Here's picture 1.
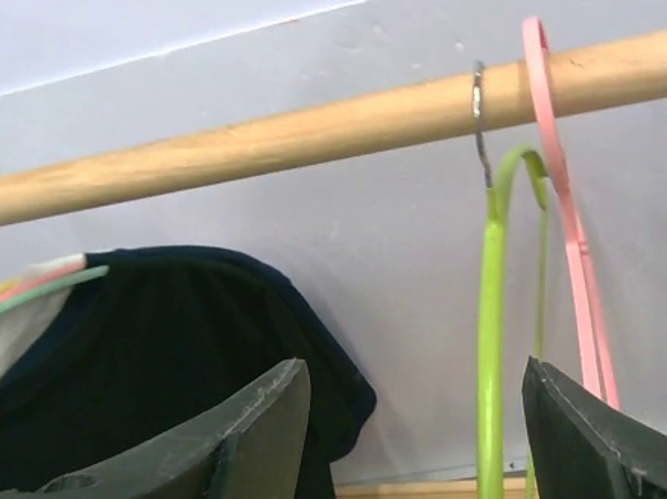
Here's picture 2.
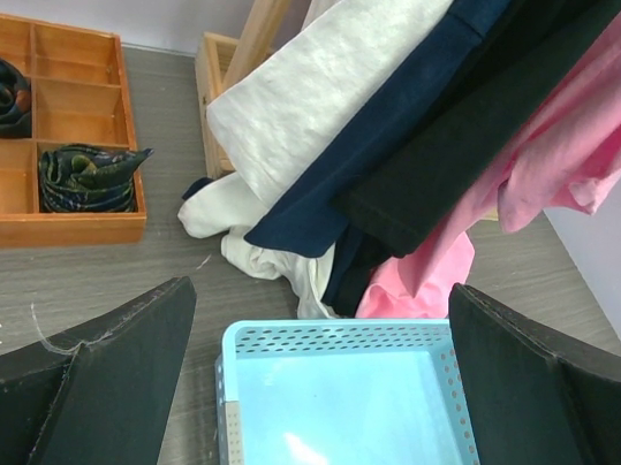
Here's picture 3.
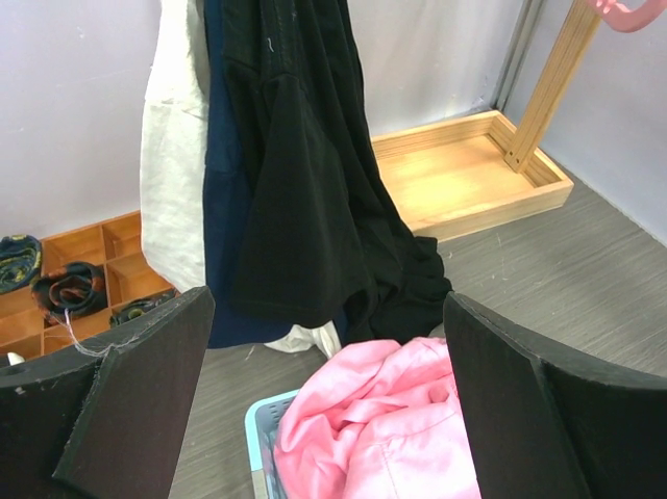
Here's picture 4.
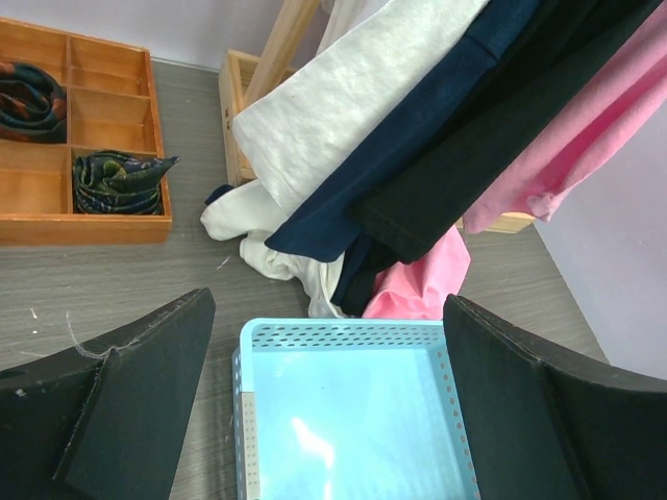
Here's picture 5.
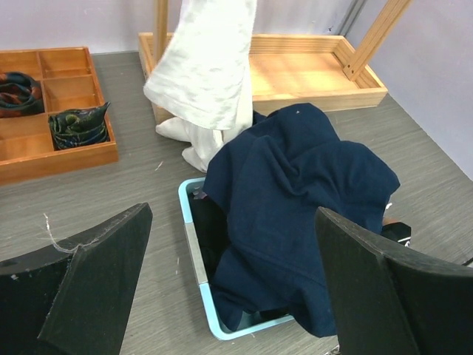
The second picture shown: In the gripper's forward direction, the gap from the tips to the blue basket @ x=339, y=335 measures 12.7 cm.
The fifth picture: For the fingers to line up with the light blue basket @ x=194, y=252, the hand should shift 5.0 cm to the left.
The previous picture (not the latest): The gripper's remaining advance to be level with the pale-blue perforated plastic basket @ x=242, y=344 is 8.1 cm.
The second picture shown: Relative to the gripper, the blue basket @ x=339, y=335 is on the right.
